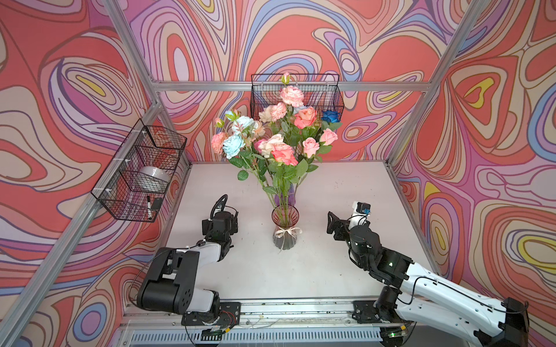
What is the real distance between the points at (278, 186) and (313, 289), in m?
0.437
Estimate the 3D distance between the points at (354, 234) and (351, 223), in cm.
9.5
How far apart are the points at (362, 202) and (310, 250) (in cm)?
35.8
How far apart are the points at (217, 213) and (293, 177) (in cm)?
30.1
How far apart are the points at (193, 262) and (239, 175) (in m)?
0.280
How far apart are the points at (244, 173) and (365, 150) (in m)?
0.865
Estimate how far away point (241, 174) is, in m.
0.653
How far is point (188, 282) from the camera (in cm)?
45.1
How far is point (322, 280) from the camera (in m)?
0.820
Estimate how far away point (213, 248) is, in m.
0.625
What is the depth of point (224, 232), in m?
0.722
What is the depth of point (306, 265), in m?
0.861
